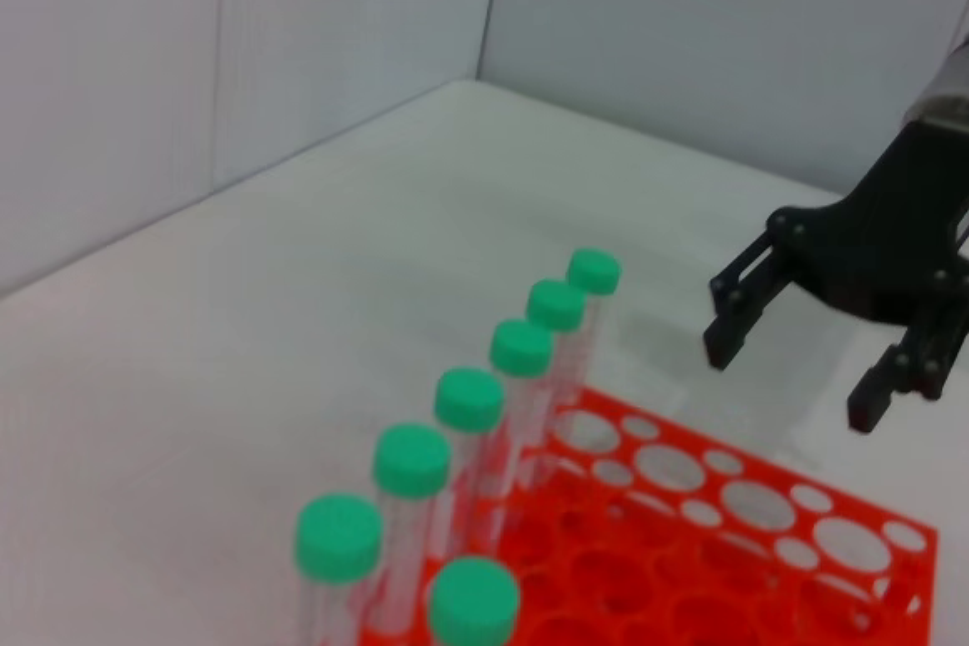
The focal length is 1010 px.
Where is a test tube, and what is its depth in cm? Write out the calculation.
Location: (476, 590)
Endpoints: (429, 613), (517, 616)
Apparent size = √((517 − 429)² + (616 − 613)²) = 88 px
Actual size ≈ 2.0 cm
Depth = focal length × actual size ÷ apparent size = 1010 × 2.0 ÷ 88 = 23.0 cm
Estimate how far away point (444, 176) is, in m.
0.740
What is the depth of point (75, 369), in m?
0.465
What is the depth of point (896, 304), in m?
0.432
